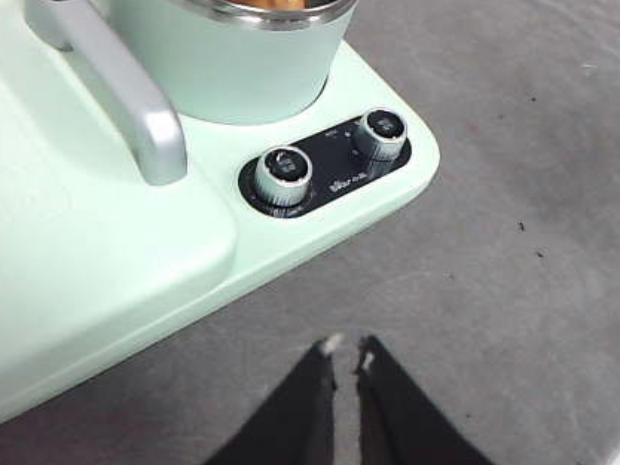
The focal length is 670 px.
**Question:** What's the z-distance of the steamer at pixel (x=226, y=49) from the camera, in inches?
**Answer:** 15.1

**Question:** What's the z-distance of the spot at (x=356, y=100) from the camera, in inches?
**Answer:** 18.8

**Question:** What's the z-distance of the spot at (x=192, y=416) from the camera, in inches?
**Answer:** 14.9

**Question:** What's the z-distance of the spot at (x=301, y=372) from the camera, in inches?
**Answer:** 4.2

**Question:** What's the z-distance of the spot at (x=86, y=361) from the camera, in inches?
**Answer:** 13.0

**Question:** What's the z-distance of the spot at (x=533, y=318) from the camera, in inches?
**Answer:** 18.7

